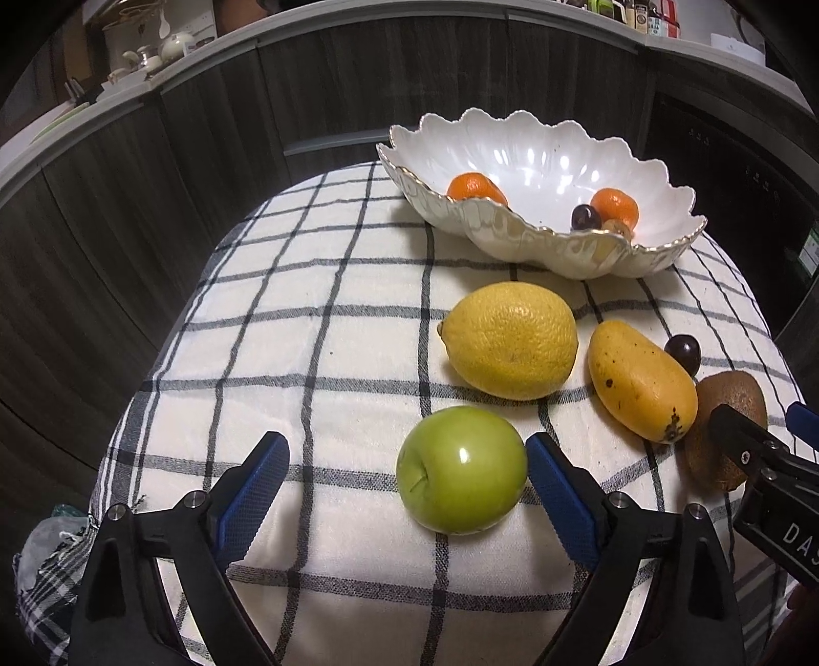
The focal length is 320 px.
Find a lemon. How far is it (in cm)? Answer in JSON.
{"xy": [510, 338], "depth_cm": 11.9}
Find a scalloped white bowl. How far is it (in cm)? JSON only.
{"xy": [547, 169], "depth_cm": 29.6}
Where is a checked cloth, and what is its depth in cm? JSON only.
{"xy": [305, 334], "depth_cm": 18.5}
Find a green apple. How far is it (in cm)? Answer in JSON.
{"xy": [461, 463], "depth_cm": 9.1}
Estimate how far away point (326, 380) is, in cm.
16.4
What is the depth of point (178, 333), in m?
0.20
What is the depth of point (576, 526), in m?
0.06
